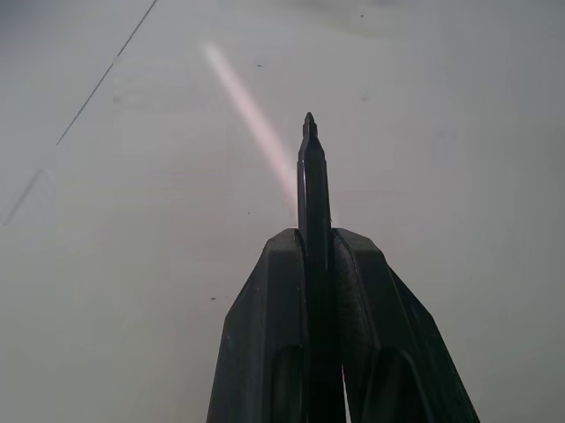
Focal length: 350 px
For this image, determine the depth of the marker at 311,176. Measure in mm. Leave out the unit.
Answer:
98
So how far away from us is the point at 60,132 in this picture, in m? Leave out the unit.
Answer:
0.248
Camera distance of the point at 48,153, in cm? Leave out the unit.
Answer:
24.0
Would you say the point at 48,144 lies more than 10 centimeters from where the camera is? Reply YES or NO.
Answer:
YES
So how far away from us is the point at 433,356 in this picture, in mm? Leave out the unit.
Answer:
60
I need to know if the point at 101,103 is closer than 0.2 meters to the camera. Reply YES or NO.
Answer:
NO
